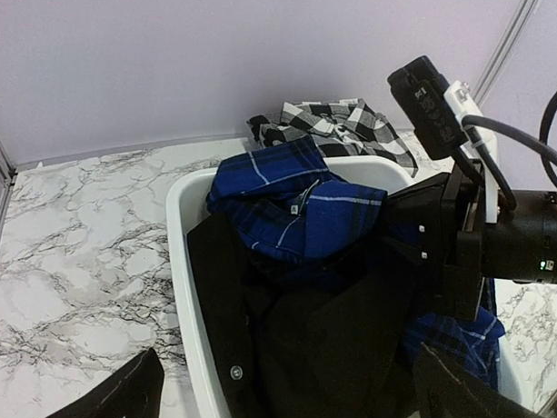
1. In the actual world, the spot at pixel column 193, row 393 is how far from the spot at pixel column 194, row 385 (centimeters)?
Around 16.6 centimeters
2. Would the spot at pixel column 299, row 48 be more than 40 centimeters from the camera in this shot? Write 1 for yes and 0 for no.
1
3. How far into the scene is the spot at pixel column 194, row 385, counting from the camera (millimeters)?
Around 178 millimeters
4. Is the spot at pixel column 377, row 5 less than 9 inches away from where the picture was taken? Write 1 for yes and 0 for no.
0
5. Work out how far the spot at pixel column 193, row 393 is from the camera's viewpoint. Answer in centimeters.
Around 30.6 centimeters
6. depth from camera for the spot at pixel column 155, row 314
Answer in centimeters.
Around 36.0 centimeters
